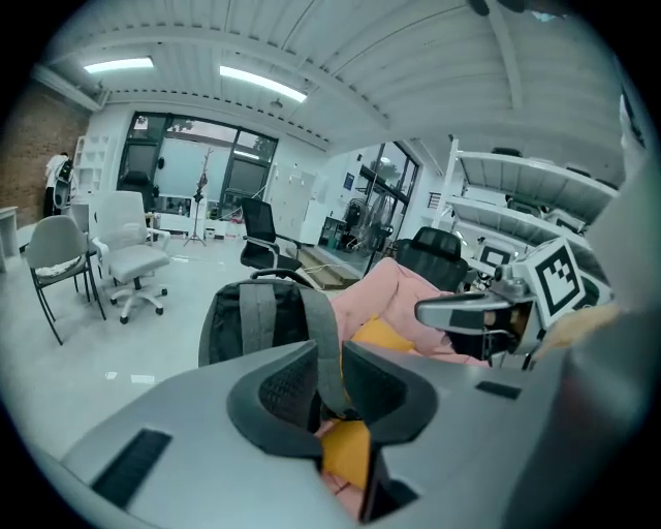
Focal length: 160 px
<question>Distance of the backpack near 249,325 from the lens?
(A) 47 cm
(B) 27 cm</question>
<answer>(B)</answer>
<question>In this picture, how far from the camera is the spot at 215,240?
(A) 203 cm
(B) 292 cm
(C) 99 cm
(D) 141 cm</question>
<answer>(B)</answer>
<question>Can you tell how far the grey shoulder strap near 311,321 is from the camera?
(A) 31 cm
(B) 64 cm</question>
<answer>(A)</answer>
